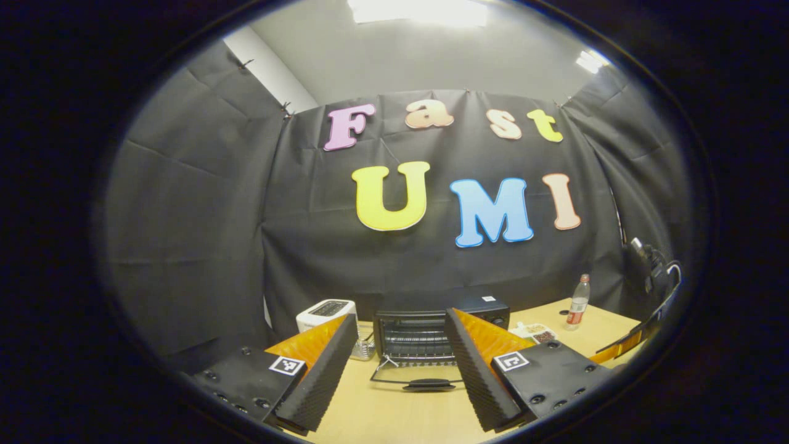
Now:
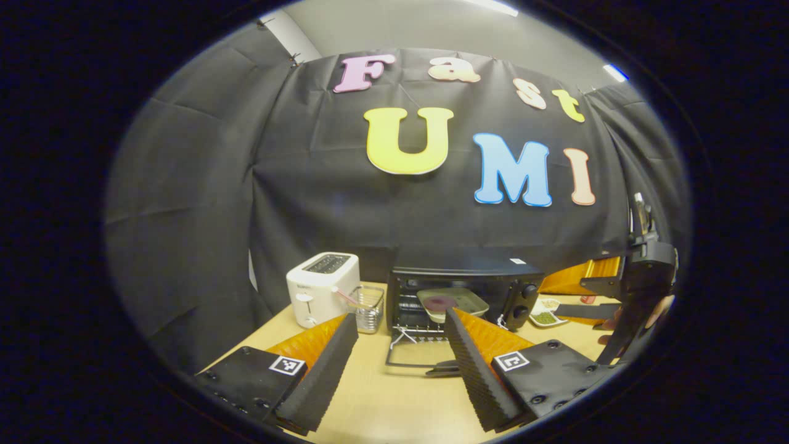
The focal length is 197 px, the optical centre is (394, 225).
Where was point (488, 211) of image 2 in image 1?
[470, 253]
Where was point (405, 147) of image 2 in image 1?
[389, 205]
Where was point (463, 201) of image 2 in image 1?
[446, 247]
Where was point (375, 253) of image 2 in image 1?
[370, 299]
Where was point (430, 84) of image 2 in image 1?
[408, 135]
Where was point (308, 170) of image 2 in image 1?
[309, 228]
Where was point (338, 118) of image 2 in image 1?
[330, 177]
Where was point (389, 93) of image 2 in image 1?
[372, 149]
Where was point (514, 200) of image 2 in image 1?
[494, 239]
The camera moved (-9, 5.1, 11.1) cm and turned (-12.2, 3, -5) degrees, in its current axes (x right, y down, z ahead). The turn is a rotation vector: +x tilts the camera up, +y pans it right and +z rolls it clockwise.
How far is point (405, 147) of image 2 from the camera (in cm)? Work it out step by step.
Match in image 1: (389, 205)
Lens distortion: too large to triangulate
Depth by eye ≈ 70.8 cm
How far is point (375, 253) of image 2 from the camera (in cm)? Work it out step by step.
Match in image 1: (370, 299)
Lens distortion: too large to triangulate
Depth by eye ≈ 73.1 cm
